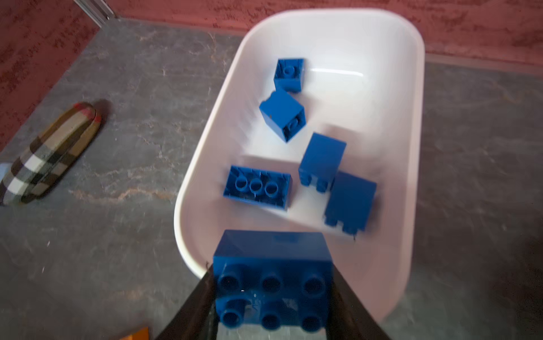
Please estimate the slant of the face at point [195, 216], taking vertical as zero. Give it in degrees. 14
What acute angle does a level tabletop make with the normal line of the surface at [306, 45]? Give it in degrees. 10
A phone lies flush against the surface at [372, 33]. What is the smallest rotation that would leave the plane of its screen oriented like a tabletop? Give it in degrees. 83
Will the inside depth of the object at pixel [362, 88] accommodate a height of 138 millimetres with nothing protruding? No
